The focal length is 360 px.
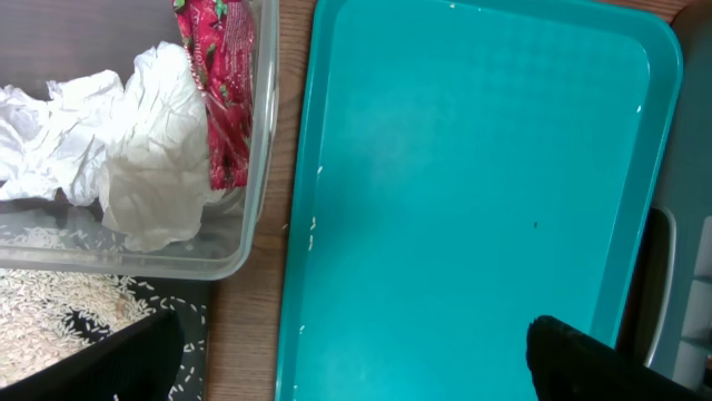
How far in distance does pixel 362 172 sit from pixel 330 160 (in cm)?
2.6

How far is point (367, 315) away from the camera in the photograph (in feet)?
1.016

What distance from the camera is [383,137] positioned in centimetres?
28.7

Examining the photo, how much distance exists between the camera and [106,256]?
22.3 cm

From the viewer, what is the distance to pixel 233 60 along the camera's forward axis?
240 mm

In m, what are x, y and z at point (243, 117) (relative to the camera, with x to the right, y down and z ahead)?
(-0.079, -0.058, 0.250)

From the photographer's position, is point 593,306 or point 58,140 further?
point 593,306

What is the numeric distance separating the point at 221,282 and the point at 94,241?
9.3 cm

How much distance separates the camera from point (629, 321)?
1.108ft

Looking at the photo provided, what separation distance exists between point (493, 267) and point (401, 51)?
0.646 ft

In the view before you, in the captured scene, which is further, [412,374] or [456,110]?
[412,374]

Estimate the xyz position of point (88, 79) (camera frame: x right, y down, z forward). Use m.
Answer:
(-0.167, -0.076, 0.222)

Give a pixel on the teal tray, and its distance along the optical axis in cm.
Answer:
[478,167], 30.0 cm

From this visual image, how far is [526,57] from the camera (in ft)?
0.951

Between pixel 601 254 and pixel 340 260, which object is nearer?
pixel 340 260

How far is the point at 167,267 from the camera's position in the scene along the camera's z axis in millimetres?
187

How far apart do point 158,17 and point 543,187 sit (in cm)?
32.8

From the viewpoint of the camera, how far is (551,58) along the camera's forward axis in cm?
29.2
